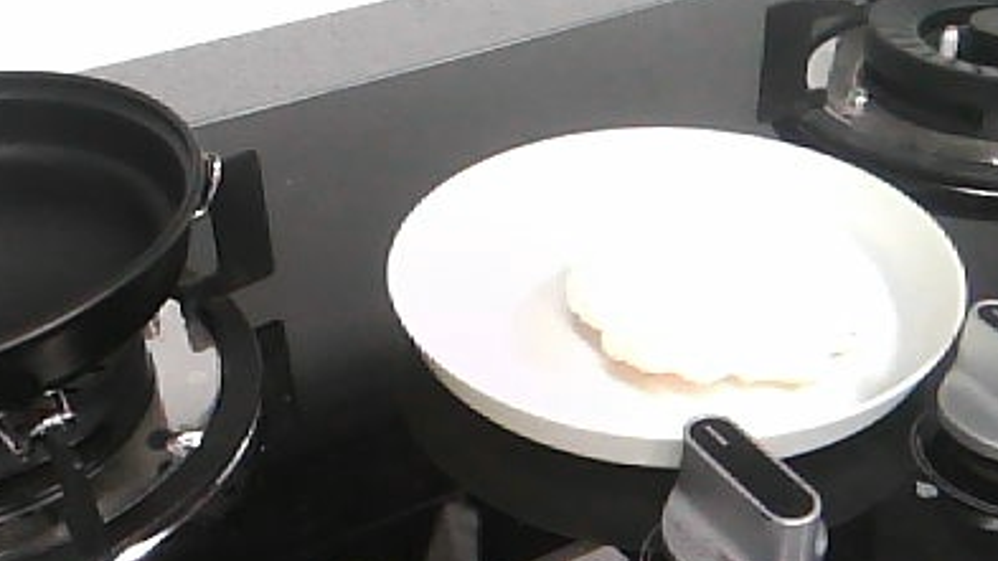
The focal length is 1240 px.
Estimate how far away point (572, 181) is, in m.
0.468
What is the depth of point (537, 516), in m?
0.352
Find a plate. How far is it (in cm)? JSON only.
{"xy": [483, 255], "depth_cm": 43.6}
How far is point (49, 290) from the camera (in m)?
0.350
